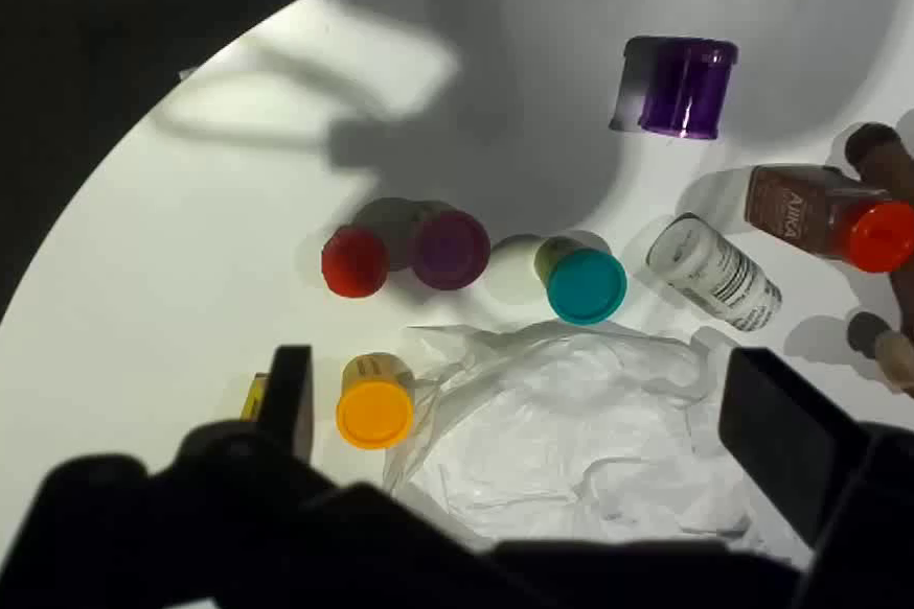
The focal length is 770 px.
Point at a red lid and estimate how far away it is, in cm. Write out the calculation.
Pixel: (352, 251)
Endpoints: (355, 227), (355, 297)
Apparent size = 297 - 227 = 70 px
Real size ≈ 4.5 cm
Distance = focal length * real size / apparent size = 770 * 4.5 / 70 = 49.5 cm
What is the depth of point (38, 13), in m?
1.210
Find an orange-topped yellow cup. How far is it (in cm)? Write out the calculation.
Pixel: (375, 407)
Endpoints: (339, 401), (411, 401)
Apparent size = 411 - 339 = 72 px
Real size ≈ 4.7 cm
Distance = focal length * real size / apparent size = 770 * 4.7 / 72 = 50.3 cm
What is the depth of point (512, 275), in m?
0.538
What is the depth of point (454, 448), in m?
0.562
